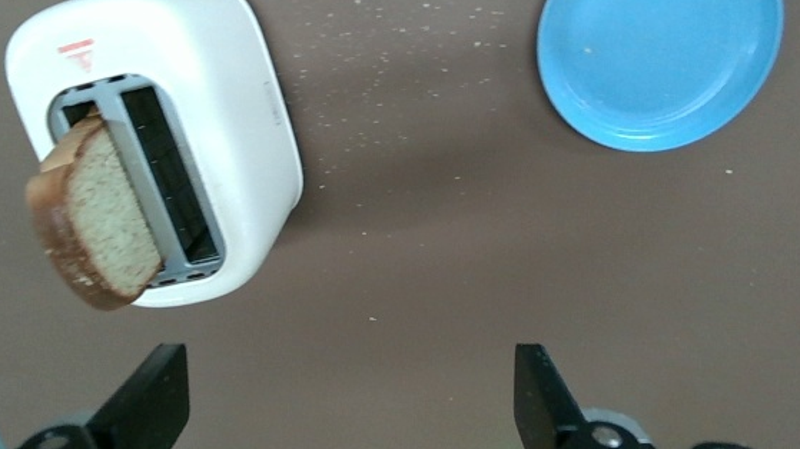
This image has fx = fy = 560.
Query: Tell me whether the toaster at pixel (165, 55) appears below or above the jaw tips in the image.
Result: above
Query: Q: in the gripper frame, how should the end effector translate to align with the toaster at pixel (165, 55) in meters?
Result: left 0.128 and up 0.103
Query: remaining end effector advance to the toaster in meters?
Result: 0.186
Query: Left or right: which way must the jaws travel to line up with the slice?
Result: left
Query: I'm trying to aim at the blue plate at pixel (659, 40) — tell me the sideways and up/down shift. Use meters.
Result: right 0.242 and up 0.125
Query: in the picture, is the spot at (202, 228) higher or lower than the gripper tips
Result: higher
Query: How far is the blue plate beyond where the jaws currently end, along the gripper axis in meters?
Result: 0.323
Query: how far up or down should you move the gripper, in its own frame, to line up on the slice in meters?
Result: up 0.006
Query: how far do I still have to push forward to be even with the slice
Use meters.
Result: 0.155
